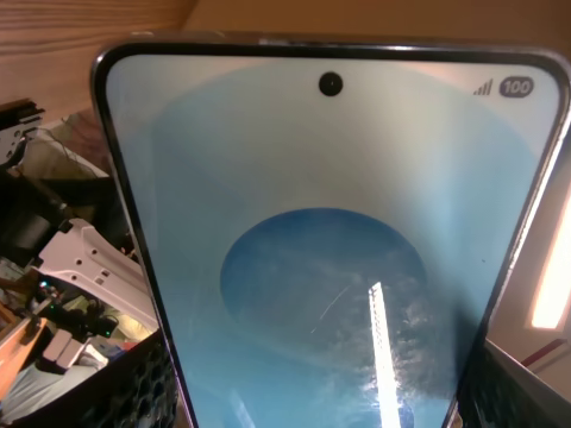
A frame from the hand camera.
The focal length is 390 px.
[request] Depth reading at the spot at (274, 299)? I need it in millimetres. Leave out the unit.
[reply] 77
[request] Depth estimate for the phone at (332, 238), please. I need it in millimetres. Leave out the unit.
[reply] 68
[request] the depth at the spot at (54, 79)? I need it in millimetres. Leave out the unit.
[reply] 566
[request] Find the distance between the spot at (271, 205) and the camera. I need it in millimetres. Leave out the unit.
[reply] 66
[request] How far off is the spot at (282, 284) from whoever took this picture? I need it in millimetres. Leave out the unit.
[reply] 75
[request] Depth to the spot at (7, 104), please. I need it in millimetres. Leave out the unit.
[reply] 517
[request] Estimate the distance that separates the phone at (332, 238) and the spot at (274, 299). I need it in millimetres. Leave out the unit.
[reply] 18
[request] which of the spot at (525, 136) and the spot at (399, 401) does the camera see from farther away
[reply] spot at (399, 401)
